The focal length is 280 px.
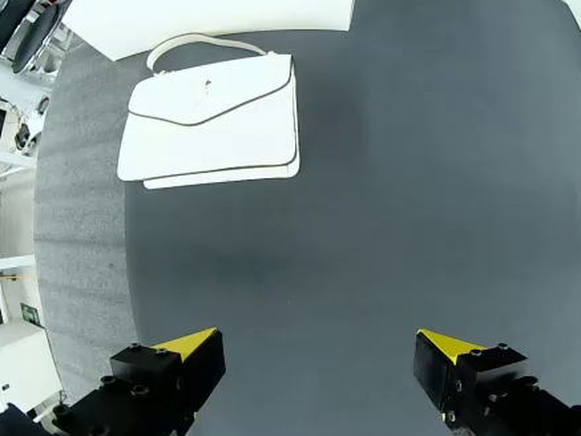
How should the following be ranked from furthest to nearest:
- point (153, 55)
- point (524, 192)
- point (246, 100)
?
point (153, 55)
point (524, 192)
point (246, 100)

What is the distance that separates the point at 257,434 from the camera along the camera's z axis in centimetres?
31.5

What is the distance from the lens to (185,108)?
26.5 centimetres

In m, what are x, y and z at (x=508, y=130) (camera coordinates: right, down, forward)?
(0.298, -0.130, 0.292)

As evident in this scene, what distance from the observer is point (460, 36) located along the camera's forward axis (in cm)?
30.3

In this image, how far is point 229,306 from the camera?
12.72 inches

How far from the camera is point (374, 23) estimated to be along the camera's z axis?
12.44 inches

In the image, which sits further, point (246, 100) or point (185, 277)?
point (185, 277)

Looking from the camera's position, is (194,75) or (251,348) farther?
(251,348)

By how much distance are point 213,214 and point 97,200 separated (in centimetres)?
19.9

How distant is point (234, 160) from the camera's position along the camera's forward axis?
260 millimetres

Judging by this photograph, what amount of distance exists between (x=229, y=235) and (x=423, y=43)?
370 millimetres

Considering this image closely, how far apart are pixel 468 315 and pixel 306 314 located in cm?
21.0

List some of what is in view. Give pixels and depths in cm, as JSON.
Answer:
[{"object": "bag", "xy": [212, 124], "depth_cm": 26.4}]

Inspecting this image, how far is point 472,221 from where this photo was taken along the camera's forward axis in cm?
29.6

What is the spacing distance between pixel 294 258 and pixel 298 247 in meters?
0.013

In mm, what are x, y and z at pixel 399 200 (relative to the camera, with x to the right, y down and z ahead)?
(125, -22, 307)

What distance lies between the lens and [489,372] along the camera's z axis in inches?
2.31
